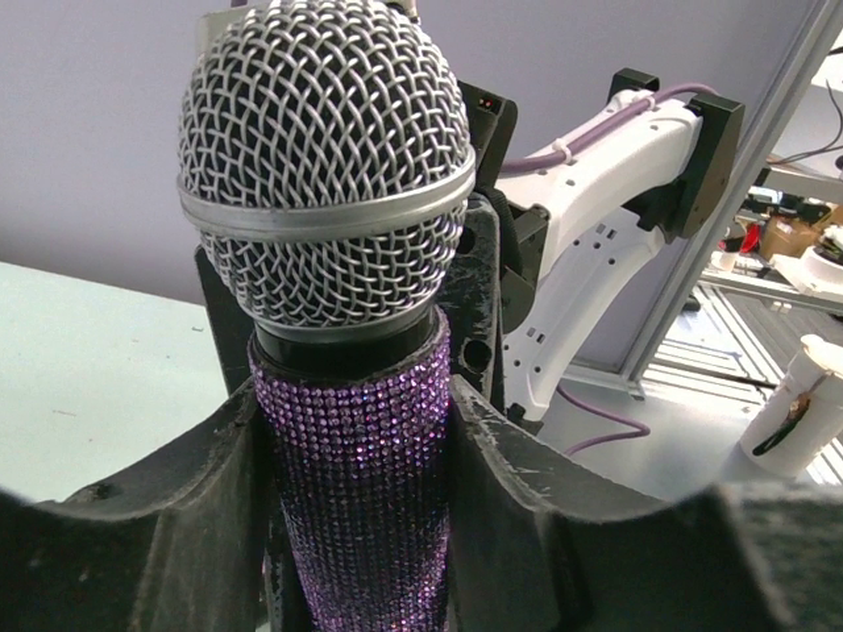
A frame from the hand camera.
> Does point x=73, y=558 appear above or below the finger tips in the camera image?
Below.
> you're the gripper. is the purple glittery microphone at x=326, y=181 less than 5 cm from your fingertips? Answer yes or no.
No.
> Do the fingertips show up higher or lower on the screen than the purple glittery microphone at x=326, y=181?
Lower.
